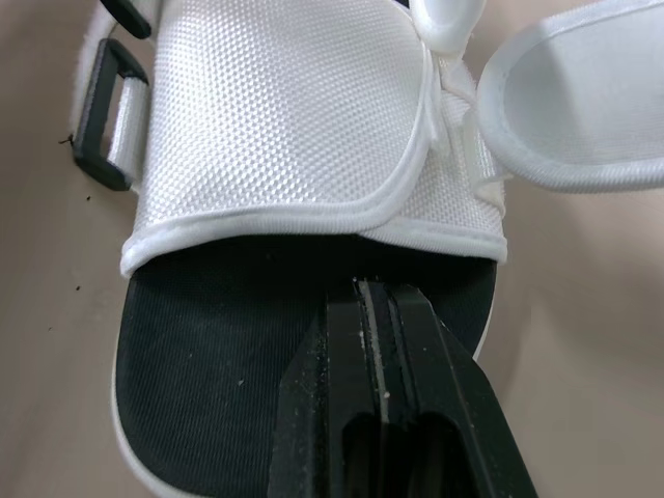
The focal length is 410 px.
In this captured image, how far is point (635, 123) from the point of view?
0.271ft

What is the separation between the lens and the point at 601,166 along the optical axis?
0.08m

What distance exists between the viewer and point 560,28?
9.1cm

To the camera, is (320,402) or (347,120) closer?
(320,402)

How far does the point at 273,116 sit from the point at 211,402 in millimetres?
60

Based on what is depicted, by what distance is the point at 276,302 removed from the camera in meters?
0.09

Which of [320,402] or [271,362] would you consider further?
[271,362]

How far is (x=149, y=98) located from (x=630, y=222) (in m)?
0.16

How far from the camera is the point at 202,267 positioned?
0.303 feet

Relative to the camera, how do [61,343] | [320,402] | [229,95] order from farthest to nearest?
[61,343]
[229,95]
[320,402]

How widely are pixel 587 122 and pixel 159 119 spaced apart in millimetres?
93

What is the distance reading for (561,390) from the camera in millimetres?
109

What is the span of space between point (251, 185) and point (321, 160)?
0.01 meters

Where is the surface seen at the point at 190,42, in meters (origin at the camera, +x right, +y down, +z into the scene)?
(-0.032, -0.046, 0.089)

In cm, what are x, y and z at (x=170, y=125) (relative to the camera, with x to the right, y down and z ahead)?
(-3.6, -2.7, 8.9)

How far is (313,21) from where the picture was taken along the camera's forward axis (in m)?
0.10

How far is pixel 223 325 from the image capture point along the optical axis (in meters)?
0.09

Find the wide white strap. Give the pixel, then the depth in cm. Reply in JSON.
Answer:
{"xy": [292, 115], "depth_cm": 8.3}
